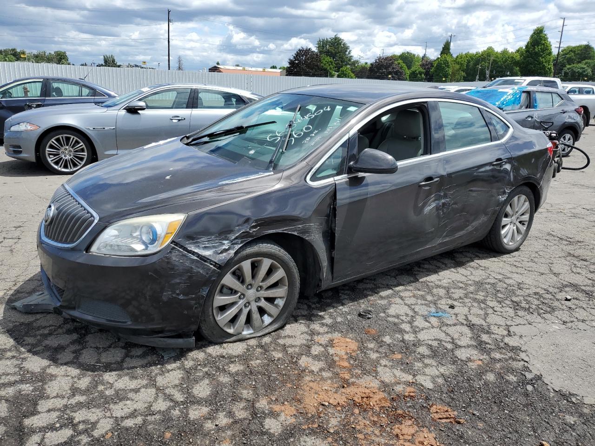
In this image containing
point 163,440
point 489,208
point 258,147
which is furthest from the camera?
point 489,208

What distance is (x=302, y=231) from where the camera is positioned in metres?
3.36

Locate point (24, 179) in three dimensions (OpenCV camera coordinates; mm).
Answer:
(-4411, -711, 8094)

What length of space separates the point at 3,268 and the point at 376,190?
328 centimetres

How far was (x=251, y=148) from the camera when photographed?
12.6 ft

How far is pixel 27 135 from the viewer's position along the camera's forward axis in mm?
8195

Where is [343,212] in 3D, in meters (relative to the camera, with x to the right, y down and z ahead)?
(0.33, -0.07, 3.53)

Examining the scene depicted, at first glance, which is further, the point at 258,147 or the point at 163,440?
the point at 258,147

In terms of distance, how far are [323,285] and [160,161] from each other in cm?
154

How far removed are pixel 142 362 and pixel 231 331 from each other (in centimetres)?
58

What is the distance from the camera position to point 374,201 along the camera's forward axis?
369 centimetres

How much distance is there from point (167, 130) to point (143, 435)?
709 centimetres

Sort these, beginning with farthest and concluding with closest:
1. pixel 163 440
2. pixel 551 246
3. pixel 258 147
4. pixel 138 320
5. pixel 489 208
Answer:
pixel 551 246
pixel 489 208
pixel 258 147
pixel 138 320
pixel 163 440

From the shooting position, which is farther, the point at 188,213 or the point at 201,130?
the point at 201,130

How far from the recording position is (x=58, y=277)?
10.1 feet

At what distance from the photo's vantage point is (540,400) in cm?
290

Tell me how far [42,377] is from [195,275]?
1.05 meters

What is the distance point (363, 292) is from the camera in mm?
4246

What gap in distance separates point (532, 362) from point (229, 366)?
1.97 metres

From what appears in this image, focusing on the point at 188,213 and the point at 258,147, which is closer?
the point at 188,213

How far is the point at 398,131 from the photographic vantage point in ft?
13.6

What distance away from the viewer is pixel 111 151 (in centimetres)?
859

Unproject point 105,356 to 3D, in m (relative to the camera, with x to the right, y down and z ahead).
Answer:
(-1.20, 0.84, 3.13)
